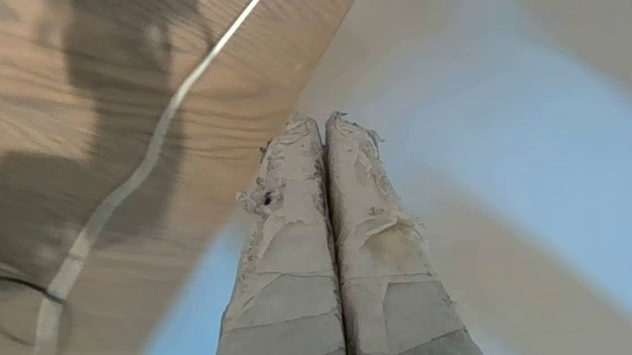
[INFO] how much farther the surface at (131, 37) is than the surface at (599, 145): 14 cm
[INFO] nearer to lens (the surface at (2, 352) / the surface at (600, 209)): The surface at (600, 209)
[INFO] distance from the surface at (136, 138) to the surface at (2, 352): 42 cm
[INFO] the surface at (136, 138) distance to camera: 65 cm
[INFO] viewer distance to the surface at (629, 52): 42 cm
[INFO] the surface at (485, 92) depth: 51 cm
